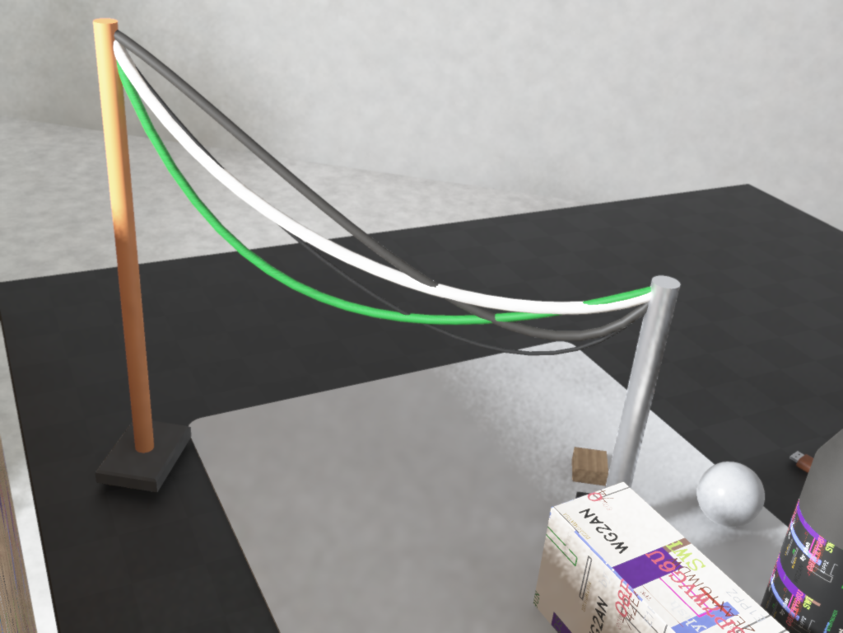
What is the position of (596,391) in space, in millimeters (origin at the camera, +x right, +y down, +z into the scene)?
(189, 80, 984)

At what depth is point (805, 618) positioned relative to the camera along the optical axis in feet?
1.997

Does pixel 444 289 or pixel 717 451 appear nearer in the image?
pixel 444 289

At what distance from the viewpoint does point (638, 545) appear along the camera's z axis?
2.088ft

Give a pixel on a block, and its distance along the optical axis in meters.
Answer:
(589, 466), 0.845 meters

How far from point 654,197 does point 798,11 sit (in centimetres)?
215.2

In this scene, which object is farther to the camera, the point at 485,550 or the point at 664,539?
the point at 485,550

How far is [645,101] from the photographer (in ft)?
11.427

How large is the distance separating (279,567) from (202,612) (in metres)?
0.070

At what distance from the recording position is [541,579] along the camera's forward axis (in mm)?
696

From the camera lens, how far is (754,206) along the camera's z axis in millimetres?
1508

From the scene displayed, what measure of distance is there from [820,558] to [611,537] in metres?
0.135

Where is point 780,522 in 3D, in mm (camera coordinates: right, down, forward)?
(322, 185, 820)

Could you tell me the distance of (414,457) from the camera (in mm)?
862

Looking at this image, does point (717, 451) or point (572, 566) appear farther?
point (717, 451)

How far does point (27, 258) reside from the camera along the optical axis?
2928 millimetres

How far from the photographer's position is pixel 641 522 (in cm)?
65.7

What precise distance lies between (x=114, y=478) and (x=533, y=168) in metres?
3.085
